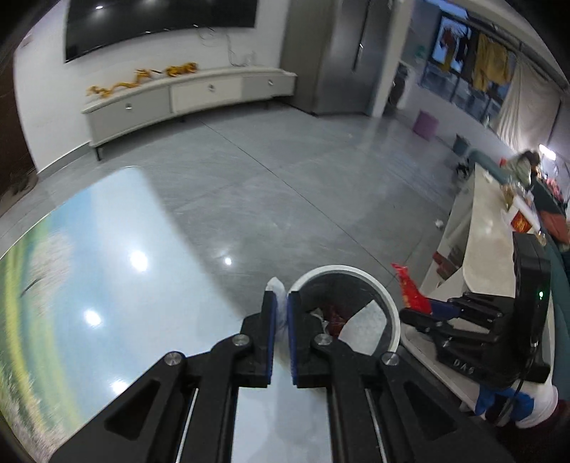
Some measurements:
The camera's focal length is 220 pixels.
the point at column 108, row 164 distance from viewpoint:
103 cm
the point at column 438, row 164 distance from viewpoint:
181 cm
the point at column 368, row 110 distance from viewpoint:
224 cm
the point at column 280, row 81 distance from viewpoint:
162 cm
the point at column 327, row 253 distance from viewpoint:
83 cm
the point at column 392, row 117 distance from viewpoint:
268 cm
